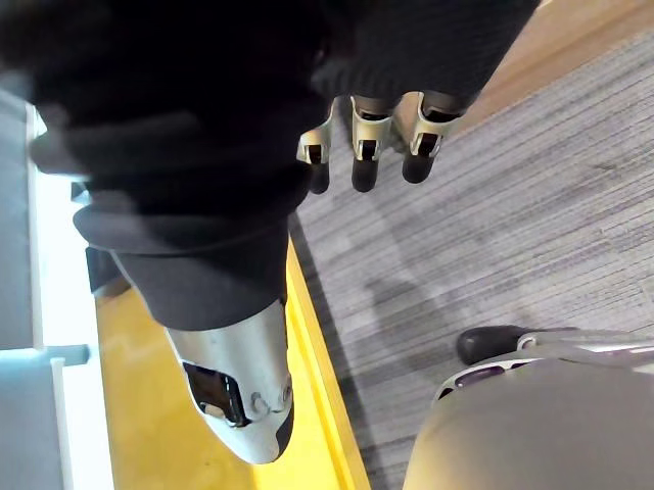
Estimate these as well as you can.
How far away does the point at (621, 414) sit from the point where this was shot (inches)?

6.8

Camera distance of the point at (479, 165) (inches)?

23.1

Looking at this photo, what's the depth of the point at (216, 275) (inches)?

2.2

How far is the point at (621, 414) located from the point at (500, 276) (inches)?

15.8

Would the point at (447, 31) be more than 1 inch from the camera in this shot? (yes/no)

Yes

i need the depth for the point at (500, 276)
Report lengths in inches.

21.4

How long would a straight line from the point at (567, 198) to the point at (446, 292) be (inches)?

9.8

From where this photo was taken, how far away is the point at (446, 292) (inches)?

22.6

